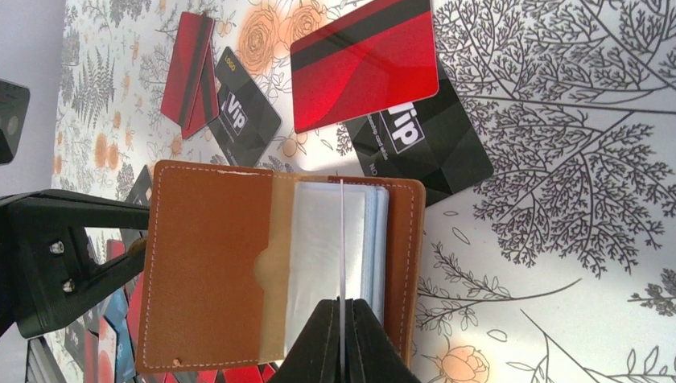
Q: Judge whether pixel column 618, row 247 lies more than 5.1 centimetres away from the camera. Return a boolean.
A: true
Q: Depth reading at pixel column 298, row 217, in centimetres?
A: 17.1
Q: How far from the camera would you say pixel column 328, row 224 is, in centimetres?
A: 15.3
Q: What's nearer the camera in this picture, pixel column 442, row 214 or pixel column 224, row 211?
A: pixel column 442, row 214
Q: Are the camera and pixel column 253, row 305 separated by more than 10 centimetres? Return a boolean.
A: true
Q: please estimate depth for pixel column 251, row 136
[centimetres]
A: 22.3
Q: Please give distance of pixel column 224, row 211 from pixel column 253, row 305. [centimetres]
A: 5.0
